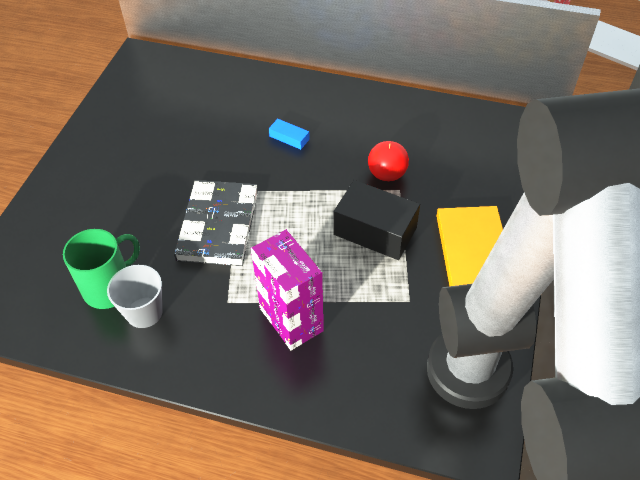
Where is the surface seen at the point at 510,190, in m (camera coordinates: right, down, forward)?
(0.363, -0.094, 1.363)

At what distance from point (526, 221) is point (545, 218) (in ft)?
0.110

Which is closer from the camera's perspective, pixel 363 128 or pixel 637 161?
pixel 637 161

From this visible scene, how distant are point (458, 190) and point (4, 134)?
1915mm

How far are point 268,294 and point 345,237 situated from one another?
0.235 meters

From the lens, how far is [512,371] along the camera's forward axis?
1099mm

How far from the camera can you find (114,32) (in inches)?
117.14

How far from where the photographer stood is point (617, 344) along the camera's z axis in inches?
22.49

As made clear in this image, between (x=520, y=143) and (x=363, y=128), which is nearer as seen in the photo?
(x=520, y=143)

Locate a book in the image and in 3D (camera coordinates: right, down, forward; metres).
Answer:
(217, 223), at (-0.186, -0.030, 1.296)

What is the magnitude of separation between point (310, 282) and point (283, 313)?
7.8 centimetres

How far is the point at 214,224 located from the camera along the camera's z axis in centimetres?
129.5

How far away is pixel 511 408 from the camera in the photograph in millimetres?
1097

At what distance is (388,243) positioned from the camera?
1242 millimetres

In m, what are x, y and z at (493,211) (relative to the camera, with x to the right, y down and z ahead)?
(0.316, -0.052, 1.303)

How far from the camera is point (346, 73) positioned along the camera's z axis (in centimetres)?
159.7

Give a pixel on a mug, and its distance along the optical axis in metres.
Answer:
(92, 256), 1.227 metres

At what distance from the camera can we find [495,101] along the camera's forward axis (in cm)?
154.2

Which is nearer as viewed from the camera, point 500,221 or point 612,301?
point 612,301
